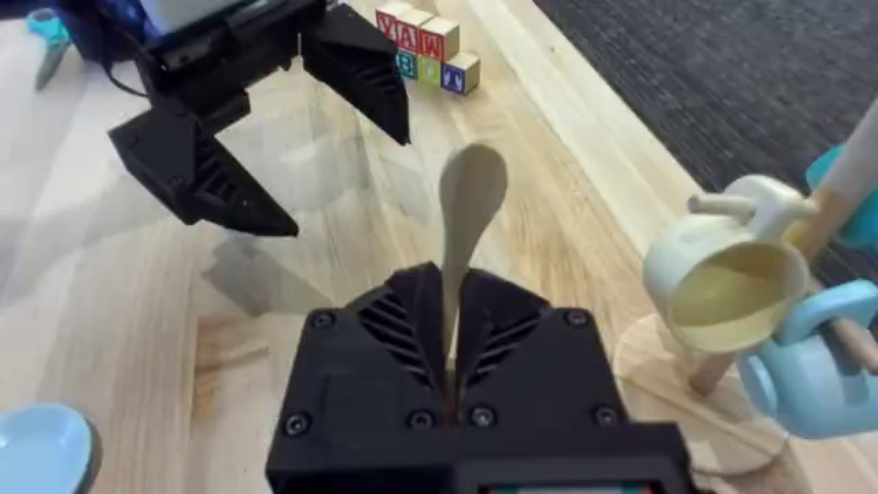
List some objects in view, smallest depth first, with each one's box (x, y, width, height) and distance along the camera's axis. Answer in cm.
light blue mug: [737, 280, 141, 159]; 19.7 cm
yellow mug: [643, 176, 173, 177]; 22.4 cm
wooden letter block: [418, 16, 42, 46]; 49.7 cm
wooden letter block: [396, 8, 36, 46]; 50.9 cm
wooden letter block: [442, 52, 38, 43]; 51.0 cm
wooden letter block: [417, 55, 25, 33]; 52.9 cm
wooden letter block: [396, 49, 22, 31]; 53.9 cm
teal scissors: [26, 8, 44, 83]; 61.9 cm

